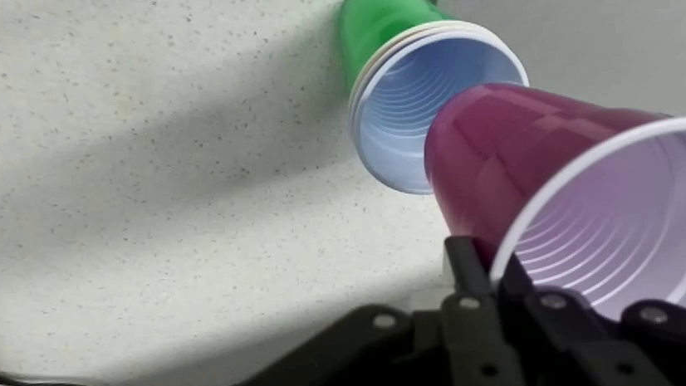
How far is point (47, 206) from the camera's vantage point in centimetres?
45.2

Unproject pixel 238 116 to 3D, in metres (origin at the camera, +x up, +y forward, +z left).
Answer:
(0.054, 0.435, 0.073)

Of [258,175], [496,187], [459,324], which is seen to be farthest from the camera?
[258,175]

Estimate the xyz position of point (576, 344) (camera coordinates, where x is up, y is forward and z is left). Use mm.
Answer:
(-27, 104, -41)

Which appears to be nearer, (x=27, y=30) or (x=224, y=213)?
(x=27, y=30)

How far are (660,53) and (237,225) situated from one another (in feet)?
1.169

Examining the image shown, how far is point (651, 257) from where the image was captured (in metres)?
0.192

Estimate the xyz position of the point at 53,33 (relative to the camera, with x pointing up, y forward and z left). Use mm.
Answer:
(96, 379, 174)

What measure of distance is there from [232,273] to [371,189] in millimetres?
142

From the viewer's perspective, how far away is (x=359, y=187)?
49.4 cm

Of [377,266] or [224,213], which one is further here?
[377,266]

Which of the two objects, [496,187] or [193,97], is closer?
[496,187]

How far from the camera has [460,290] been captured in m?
0.136

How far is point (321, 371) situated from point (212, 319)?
475mm

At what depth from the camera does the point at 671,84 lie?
1.592 ft

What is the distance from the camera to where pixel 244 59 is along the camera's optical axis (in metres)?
0.410

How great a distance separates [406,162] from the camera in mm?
335

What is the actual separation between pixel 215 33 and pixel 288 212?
15.9cm

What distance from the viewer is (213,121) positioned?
17.06 inches

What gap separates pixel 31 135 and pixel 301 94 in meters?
0.182

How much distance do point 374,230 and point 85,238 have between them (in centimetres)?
23.1

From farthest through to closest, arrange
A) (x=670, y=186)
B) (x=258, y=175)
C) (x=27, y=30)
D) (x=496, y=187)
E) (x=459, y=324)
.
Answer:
(x=258, y=175), (x=27, y=30), (x=670, y=186), (x=496, y=187), (x=459, y=324)

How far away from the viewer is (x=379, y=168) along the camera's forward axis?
12.52 inches
